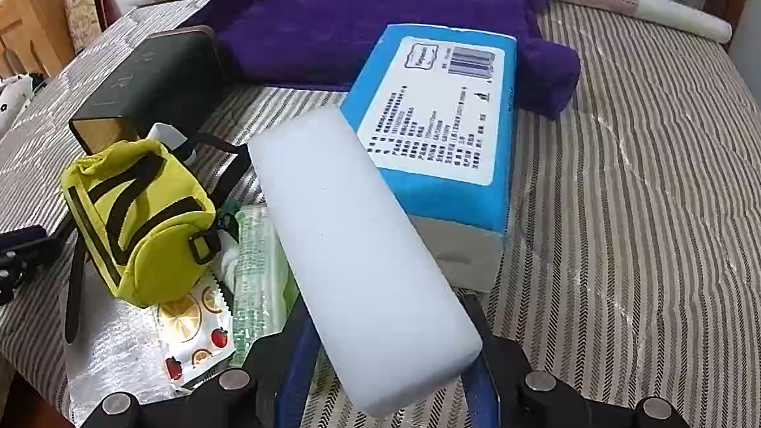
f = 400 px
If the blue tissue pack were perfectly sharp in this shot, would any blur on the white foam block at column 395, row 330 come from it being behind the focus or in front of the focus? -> In front of the focus.
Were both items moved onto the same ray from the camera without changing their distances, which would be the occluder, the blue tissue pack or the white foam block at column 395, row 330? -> The white foam block.
